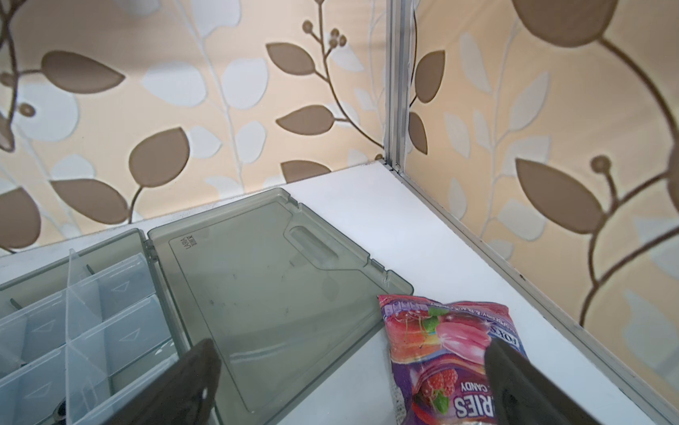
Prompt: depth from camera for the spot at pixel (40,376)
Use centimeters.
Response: 23.0 cm

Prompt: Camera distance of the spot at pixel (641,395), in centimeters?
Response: 24.8 cm

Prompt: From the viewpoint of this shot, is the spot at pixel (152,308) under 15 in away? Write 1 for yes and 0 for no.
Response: 1

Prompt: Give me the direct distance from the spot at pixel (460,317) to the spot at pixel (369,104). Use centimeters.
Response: 42.2 cm

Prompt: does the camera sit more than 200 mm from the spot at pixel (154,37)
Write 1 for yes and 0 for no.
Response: 1

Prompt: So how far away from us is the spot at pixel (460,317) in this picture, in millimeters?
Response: 240 mm

